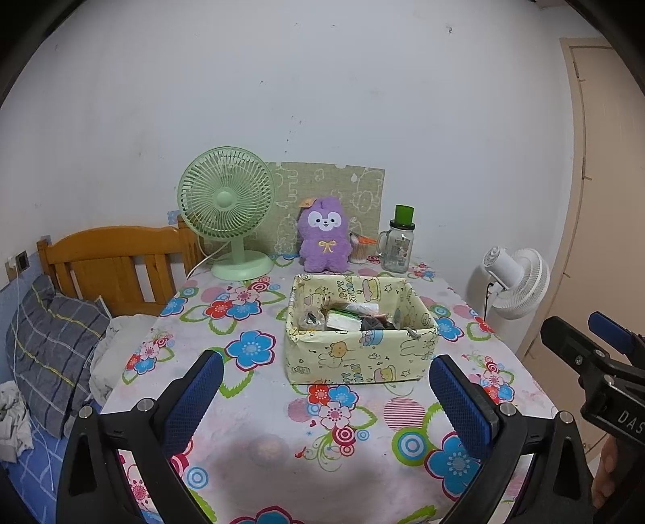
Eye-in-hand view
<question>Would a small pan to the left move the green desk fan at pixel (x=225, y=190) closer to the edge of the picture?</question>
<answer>No</answer>
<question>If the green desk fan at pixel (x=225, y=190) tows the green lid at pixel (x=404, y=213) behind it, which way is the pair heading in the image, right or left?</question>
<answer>Left</answer>
